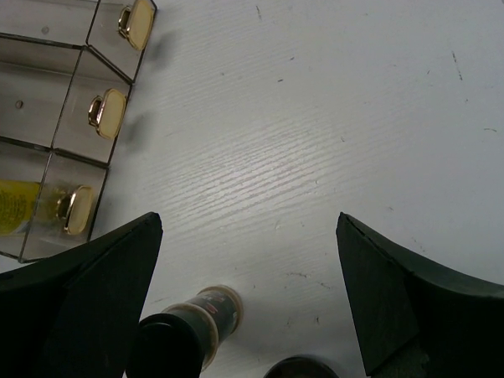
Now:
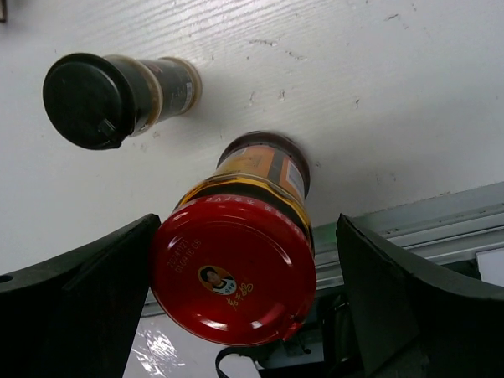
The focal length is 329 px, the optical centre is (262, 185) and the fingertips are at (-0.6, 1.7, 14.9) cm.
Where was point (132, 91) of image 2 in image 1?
[200, 344]
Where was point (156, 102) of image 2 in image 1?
[214, 345]
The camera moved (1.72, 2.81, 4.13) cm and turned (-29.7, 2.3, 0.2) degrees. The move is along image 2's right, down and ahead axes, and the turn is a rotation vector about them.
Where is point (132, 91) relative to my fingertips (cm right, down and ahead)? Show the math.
Match in image 1: (200, 344)
Lens distortion: small
Corrected for the turn = (200, 344) rotated by (29.7, -2.3, -0.2) degrees = (193, 163)
Shift in y = 163 - 91 = 72 px
Pixels from centre = 163 - 185 = -22 px
Depth = (focal length * move down - pixels from centre * move ahead) / shift = (329 * 2.81 - (-22) * 4.13) / 72 = (924.49 - (-90.86)) / 72 = 1015.35 / 72 = 14.1 cm
Right of the camera = (x - centre x) * depth / focal length = (132 - 262) * 14.1 / 329 = -5.6 cm
Down from the camera = (y - centre y) * depth / focal length = (91 - 185) * 14.1 / 329 = -4.0 cm
Offset = (right, down, depth) - fingertips = (-5.6, -4.0, 14.1) - (-0.6, 1.7, 14.9) = (-5.0, -5.7, -0.8) cm
Between the fingers? no
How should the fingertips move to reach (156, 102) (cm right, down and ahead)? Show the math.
Match in image 1: (214, 345)
Lens distortion: small
Corrected for the turn = (214, 345) rotated by (29.7, -2.3, -0.2) degrees = (206, 164)
Shift in y = 164 - 102 = 62 px
Pixels from centre = 164 - 185 = -21 px
Depth = (focal length * move down - pixels from centre * move ahead) / shift = (329 * 2.81 - (-21) * 4.13) / 62 = (924.49 - (-86.73)) / 62 = 1011.22 / 62 = 16.3 cm
Right of the camera = (x - centre x) * depth / focal length = (156 - 262) * 16.3 / 329 = -5.3 cm
Down from the camera = (y - centre y) * depth / focal length = (102 - 185) * 16.3 / 329 = -4.1 cm
Offset = (right, down, depth) - fingertips = (-5.3, -4.1, 16.3) - (-0.6, 1.7, 14.9) = (-4.7, -5.8, 1.4) cm
Between the fingers? no
